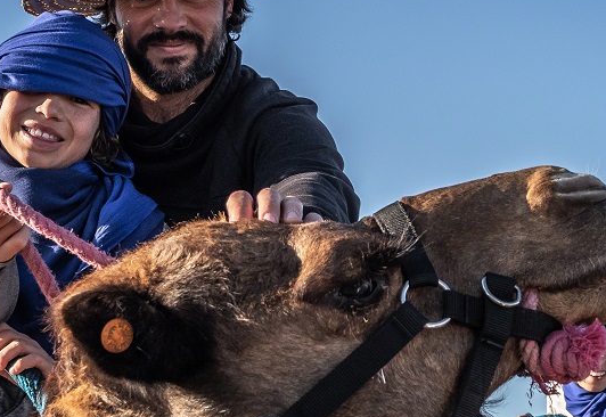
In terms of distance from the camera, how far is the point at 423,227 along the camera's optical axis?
3153 millimetres

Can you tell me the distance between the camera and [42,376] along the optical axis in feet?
10.5

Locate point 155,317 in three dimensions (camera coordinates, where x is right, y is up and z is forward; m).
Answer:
(-0.34, -0.25, 2.74)

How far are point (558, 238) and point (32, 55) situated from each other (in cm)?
173

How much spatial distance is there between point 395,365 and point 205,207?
170cm

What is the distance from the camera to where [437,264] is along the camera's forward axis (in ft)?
10.2

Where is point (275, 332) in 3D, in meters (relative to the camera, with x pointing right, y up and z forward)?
(-0.07, -0.30, 2.87)

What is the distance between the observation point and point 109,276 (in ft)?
9.83

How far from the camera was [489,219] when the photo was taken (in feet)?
10.4

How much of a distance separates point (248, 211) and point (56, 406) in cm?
75

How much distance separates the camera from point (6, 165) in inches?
147

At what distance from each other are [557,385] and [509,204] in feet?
1.98

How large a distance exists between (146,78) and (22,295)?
4.61 feet

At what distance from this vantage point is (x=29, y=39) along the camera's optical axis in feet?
12.4

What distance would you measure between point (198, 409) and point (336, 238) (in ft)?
1.81

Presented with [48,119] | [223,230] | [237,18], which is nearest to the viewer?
[223,230]

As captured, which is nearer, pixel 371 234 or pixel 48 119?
pixel 371 234

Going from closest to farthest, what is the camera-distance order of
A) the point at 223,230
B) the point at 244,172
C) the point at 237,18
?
1. the point at 223,230
2. the point at 244,172
3. the point at 237,18

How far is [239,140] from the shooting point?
4.50m

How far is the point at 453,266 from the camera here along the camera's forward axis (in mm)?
3101

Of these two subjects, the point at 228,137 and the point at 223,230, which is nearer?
the point at 223,230

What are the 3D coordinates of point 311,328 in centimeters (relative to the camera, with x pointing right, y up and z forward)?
(2, -30, 289)
